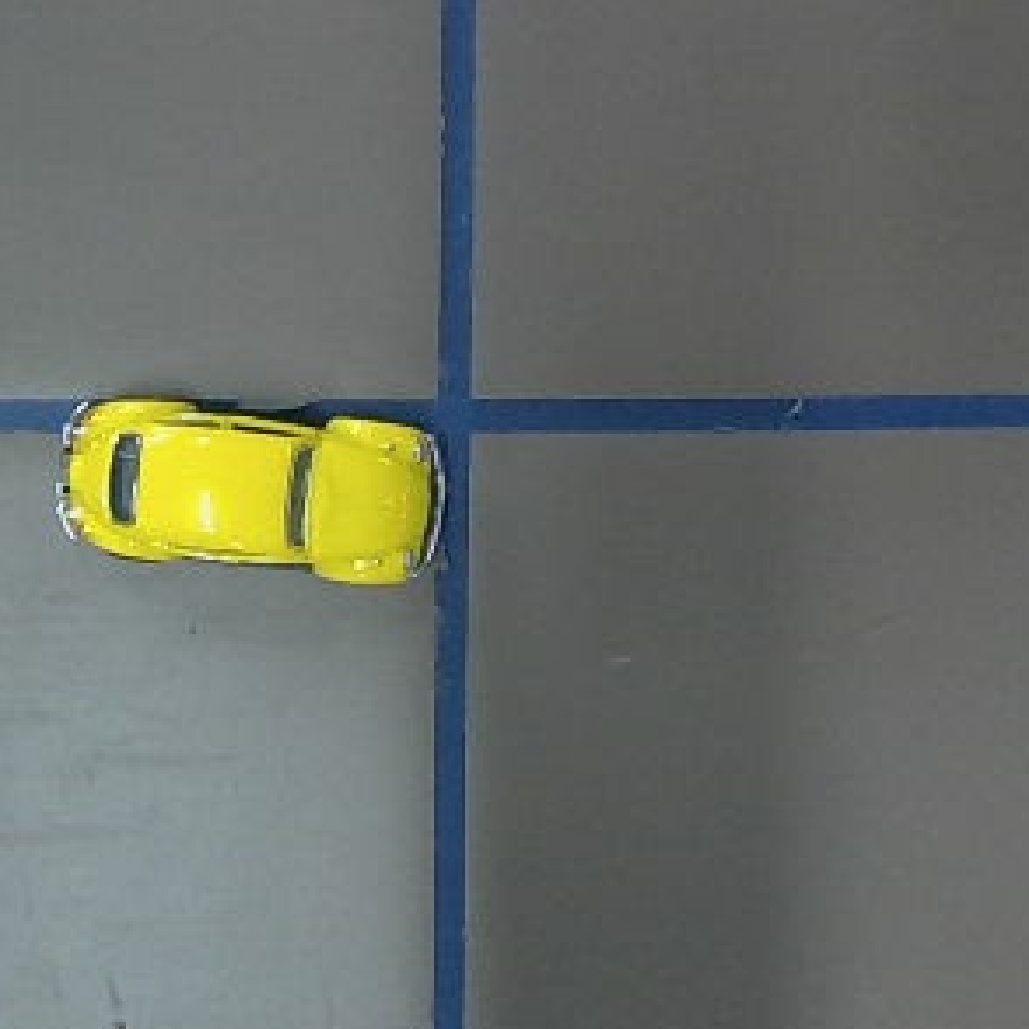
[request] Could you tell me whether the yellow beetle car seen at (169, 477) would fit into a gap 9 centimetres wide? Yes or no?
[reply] yes
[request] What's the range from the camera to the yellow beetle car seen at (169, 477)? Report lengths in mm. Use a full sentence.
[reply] In this image, the depth of the yellow beetle car seen at (169, 477) is roughly 458 millimetres.
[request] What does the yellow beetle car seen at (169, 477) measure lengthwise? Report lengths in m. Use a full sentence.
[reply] Taking its longest dimension, the yellow beetle car seen at (169, 477) measures about 0.111 metres.
